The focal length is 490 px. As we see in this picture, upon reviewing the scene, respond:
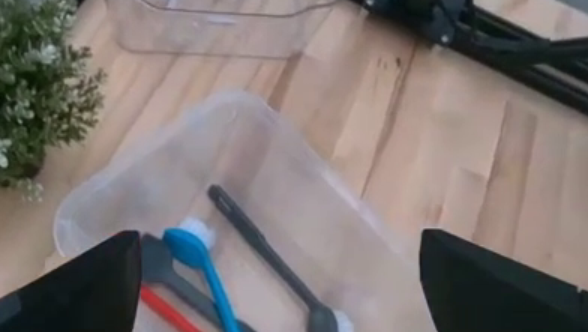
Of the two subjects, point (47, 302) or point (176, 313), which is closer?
point (47, 302)

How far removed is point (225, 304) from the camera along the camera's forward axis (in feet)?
1.412

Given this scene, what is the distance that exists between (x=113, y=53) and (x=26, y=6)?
20.6 cm

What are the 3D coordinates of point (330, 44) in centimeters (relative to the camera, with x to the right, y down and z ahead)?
(4.5, -15.4, 62.6)

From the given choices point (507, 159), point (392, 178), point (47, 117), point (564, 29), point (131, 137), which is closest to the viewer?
point (47, 117)

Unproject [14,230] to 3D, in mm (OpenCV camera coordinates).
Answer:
(-264, 61, 431)

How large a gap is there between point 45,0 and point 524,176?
0.558 m

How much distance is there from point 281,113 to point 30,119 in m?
0.290

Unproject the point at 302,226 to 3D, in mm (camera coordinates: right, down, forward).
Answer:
(7, 63, 515)

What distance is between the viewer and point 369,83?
618mm

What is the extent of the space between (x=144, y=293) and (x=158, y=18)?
0.923 feet

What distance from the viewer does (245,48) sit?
1.862ft

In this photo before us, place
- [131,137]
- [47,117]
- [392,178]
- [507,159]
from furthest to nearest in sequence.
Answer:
[507,159] → [392,178] → [131,137] → [47,117]

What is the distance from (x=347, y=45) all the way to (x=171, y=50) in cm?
22.4

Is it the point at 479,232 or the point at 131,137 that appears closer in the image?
the point at 131,137

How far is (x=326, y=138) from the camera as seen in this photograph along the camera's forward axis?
0.566 metres

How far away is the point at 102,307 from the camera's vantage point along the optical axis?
7.9 cm

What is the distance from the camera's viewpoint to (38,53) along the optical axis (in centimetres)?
31.5

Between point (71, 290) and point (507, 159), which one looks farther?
point (507, 159)

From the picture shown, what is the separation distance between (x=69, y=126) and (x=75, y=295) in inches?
12.94

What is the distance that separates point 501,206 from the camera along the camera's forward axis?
0.595 metres

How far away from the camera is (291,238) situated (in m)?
0.506

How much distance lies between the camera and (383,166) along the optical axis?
0.573 meters
